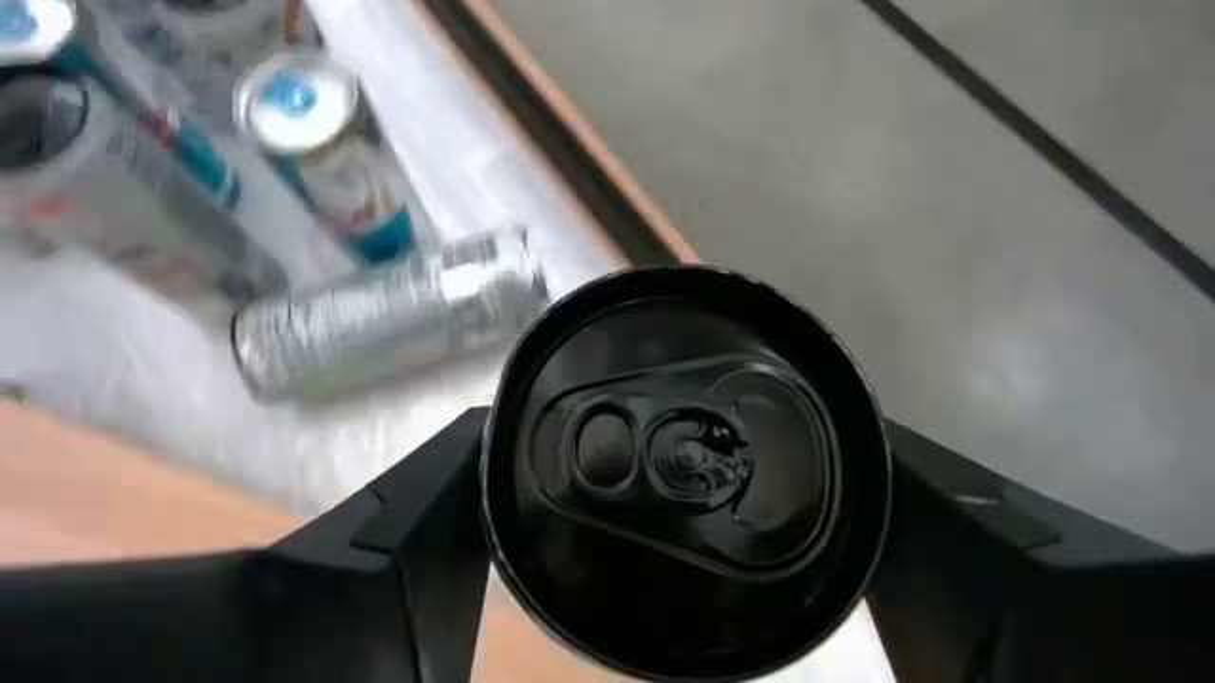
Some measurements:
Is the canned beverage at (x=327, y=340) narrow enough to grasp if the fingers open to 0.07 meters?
yes
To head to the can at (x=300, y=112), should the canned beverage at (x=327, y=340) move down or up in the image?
up
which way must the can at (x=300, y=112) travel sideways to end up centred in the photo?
right
